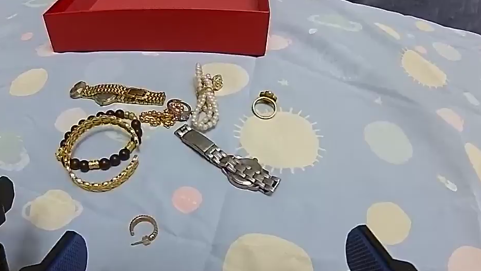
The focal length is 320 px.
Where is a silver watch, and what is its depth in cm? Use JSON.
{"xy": [245, 173], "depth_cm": 21.2}
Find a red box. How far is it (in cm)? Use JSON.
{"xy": [142, 0], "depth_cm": 41.3}
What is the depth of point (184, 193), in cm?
20.6
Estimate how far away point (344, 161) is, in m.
0.23
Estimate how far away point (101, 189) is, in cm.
20.4
